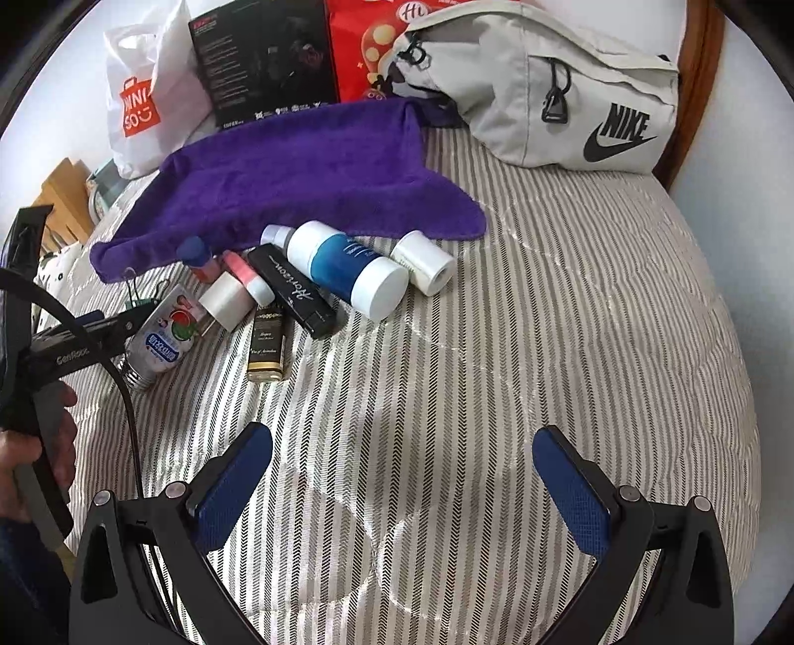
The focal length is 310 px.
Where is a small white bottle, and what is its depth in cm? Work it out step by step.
Location: (354, 272)
Edges: (331, 291), (360, 243)
Apparent span = sqrt((360 - 331)**2 + (291 - 243)**2) = 56 px
Physical span ~ 3.2 cm
Depth = focal length * physical span / apparent span = 310 * 3.2 / 56 = 17.7 cm
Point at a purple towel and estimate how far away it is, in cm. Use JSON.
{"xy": [346, 166], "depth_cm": 25.8}
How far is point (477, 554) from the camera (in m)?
0.12
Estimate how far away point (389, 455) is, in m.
0.15
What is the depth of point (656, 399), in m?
0.15
